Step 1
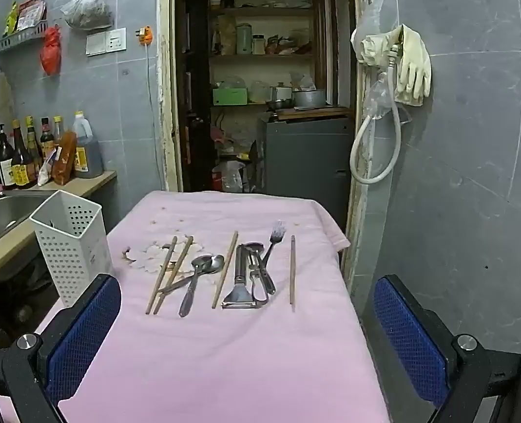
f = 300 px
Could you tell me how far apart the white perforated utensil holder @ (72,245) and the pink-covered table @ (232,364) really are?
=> 26.2 centimetres
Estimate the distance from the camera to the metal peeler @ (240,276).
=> 50.6 centimetres
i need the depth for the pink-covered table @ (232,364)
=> 33.7 centimetres
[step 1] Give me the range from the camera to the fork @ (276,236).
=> 63.2 centimetres
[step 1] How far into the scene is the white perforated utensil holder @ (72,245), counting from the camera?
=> 34.8 centimetres
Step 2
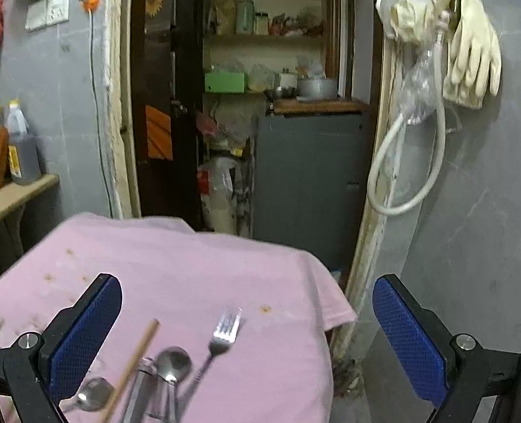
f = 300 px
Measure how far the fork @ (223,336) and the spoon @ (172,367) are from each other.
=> 7.4 centimetres
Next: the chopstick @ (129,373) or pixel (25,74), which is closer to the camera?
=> the chopstick @ (129,373)
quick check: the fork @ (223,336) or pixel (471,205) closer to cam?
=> the fork @ (223,336)
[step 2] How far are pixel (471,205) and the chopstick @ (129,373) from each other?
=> 64.5 centimetres
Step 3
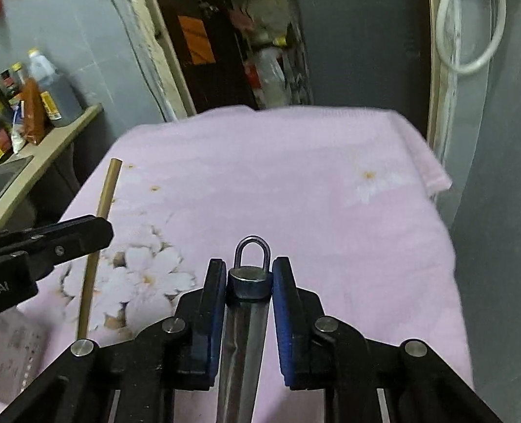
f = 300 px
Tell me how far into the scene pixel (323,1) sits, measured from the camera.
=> 77.8 centimetres
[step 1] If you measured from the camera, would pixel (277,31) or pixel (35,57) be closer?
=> pixel (35,57)
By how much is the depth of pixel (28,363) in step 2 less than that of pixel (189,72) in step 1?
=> 163.7 centimetres
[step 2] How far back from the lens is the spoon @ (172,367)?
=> 28.4 centimetres
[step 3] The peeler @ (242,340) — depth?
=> 10.7 centimetres
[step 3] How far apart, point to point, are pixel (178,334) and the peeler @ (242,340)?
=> 3.9 centimetres
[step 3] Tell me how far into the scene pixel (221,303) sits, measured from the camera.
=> 9.9 centimetres
